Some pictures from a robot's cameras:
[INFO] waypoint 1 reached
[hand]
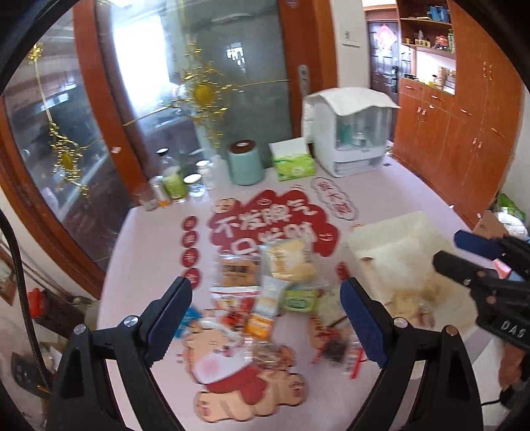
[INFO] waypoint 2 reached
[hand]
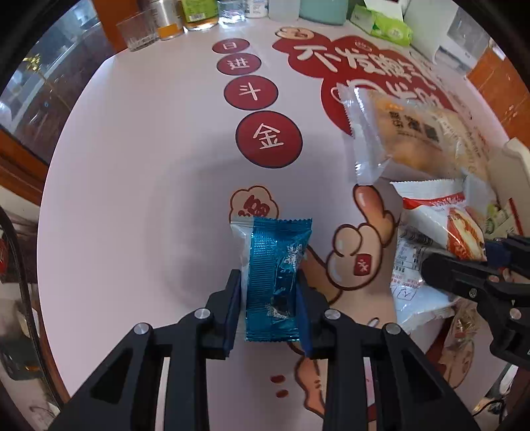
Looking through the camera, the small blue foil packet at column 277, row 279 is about 104 mm away.
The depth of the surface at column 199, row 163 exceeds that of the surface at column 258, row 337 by 52 mm.
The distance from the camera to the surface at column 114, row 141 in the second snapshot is 162 mm.
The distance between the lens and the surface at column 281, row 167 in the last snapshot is 151 mm.
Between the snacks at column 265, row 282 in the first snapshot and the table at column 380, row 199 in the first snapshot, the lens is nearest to the snacks.
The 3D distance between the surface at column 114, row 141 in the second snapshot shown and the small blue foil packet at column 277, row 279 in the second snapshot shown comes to 215 mm.
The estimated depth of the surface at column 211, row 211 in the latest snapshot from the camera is 142 mm.
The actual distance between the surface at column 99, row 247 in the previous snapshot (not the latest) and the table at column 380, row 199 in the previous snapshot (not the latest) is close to 1527 mm.
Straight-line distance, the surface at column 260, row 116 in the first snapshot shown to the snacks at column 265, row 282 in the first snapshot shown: 569 mm.
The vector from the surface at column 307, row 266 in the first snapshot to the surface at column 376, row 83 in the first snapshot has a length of 3232 mm.
